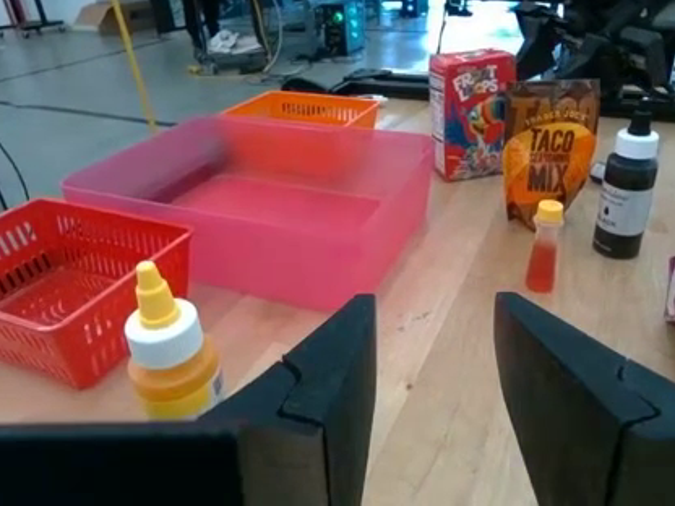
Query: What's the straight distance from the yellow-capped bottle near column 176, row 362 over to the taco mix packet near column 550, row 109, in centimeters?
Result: 32.6cm
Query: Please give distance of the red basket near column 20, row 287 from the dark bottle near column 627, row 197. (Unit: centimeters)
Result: 44.4cm
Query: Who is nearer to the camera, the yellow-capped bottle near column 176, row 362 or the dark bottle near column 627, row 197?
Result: the yellow-capped bottle
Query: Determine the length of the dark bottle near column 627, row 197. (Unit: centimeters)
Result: 10.8cm
